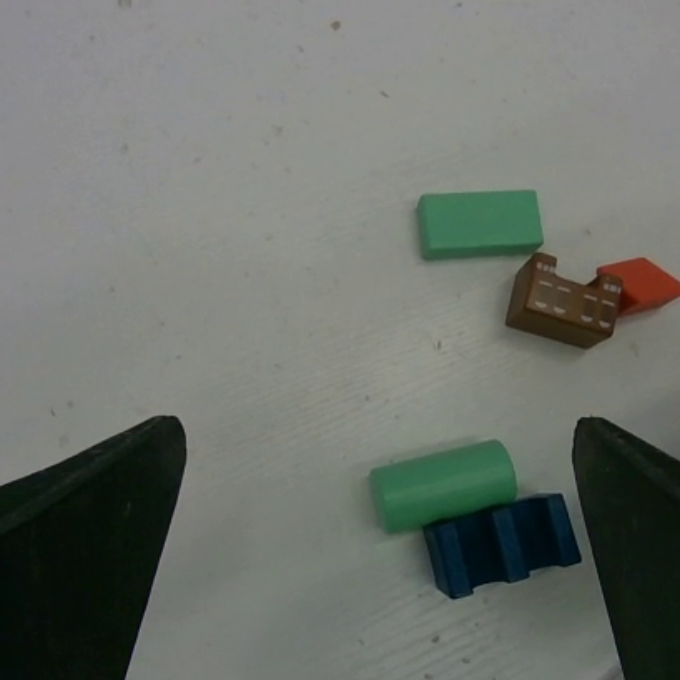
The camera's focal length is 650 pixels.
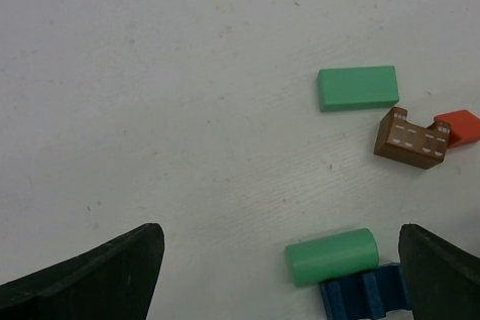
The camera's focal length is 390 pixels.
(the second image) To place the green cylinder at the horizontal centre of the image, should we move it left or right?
Left
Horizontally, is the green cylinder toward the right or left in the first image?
Right
